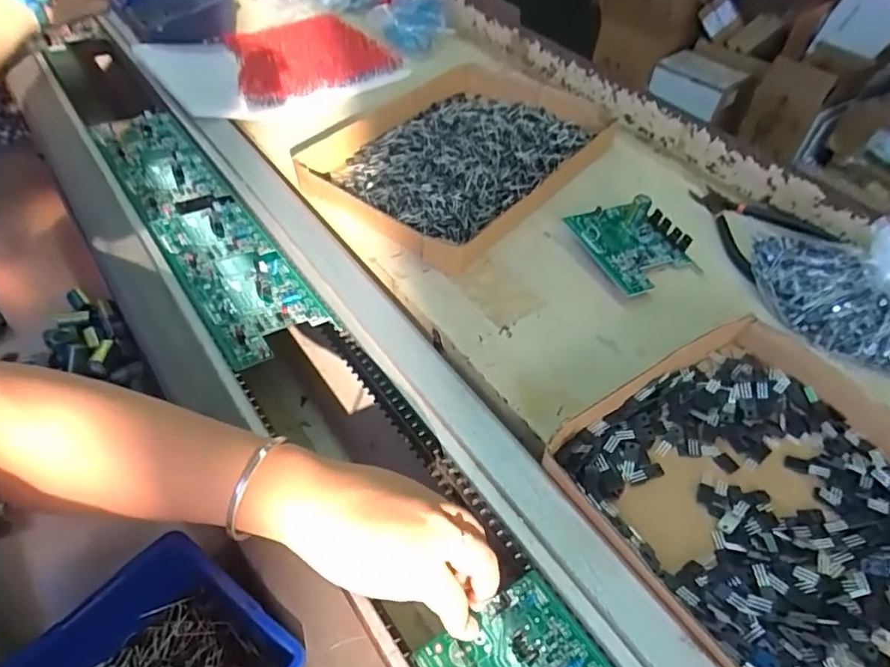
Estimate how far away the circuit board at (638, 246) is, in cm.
55.0
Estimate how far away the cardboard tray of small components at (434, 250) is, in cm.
64.5
